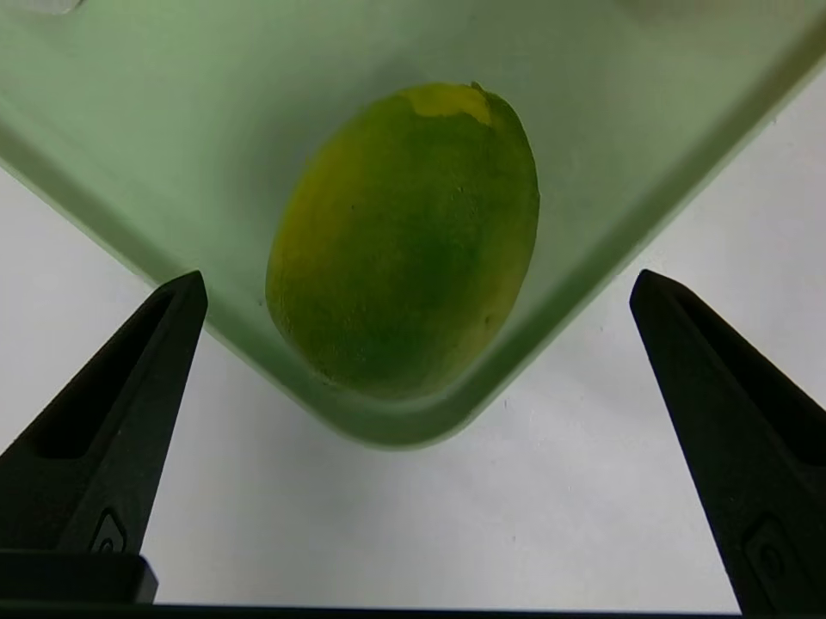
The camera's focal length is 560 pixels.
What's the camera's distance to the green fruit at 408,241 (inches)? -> About 5 inches.
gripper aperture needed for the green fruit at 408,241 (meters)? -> About 0.06 meters.
